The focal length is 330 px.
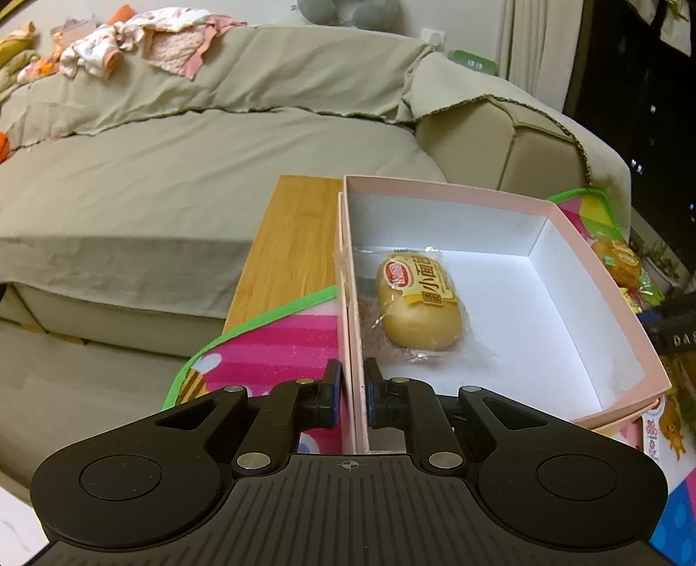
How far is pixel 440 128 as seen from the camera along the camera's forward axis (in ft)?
1.986

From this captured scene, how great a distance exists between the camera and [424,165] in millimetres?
616

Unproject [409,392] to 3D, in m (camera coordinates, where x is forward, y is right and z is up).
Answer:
(0.095, 0.018, -0.032)

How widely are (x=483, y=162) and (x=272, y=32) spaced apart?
2.389ft

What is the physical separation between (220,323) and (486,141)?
21.27 inches

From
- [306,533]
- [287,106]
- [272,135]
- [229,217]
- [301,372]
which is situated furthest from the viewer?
[287,106]

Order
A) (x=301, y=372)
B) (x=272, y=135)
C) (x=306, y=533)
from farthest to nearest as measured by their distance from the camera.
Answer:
(x=272, y=135)
(x=301, y=372)
(x=306, y=533)

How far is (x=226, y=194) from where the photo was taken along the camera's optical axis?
47.6 centimetres

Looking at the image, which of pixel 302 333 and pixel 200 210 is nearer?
pixel 302 333

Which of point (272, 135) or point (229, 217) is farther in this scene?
point (272, 135)

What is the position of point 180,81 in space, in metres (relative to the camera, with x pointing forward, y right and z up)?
(0.730, -0.501, 0.613)

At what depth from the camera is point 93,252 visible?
0.434 m

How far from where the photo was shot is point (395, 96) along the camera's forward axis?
82.1cm

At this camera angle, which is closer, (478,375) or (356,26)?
(478,375)

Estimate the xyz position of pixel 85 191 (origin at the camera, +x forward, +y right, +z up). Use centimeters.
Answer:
(45.6, -51.2, 18.6)

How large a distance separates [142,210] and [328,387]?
0.499 metres

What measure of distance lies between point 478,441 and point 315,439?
105 millimetres

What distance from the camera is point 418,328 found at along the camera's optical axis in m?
0.190

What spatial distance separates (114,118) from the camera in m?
0.743

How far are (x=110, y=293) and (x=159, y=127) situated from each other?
0.474 meters

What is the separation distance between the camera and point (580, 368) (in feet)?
0.645

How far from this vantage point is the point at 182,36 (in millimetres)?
641

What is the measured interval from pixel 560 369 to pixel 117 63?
1251 mm
